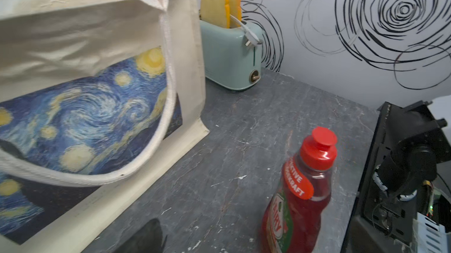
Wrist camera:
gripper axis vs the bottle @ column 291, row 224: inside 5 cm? no
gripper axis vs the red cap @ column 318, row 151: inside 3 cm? no
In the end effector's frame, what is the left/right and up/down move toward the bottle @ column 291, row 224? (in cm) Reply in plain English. In the gripper's own frame, pointing the fingers straight at the bottle @ column 291, row 224 calls for a shift of 3.6 cm right and 9.4 cm down.
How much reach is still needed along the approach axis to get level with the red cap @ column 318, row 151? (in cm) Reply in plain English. In the gripper's forward direction, the gap from the tips to the red cap @ column 318, row 151 measures 7.2 cm.
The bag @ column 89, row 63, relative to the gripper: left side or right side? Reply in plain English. Relative to the end effector, the bag @ column 89, row 63 falls on the left.
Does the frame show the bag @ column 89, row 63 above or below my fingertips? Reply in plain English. The bag @ column 89, row 63 appears above the fingertips in the frame.
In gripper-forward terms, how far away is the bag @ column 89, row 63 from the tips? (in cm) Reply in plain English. In the pointing direction, the distance still to close between the jaws and the bag @ column 89, row 63 is 15.0 cm.
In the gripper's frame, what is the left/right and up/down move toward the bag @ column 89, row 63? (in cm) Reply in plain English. To line the gripper up with the bag @ column 89, row 63 in its own frame, it should move 17.8 cm left and 3.8 cm up.
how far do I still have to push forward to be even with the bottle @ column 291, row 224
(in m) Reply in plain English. In the pointing direction, the distance still to close between the jaws and the bottle @ column 291, row 224 is 0.067 m.
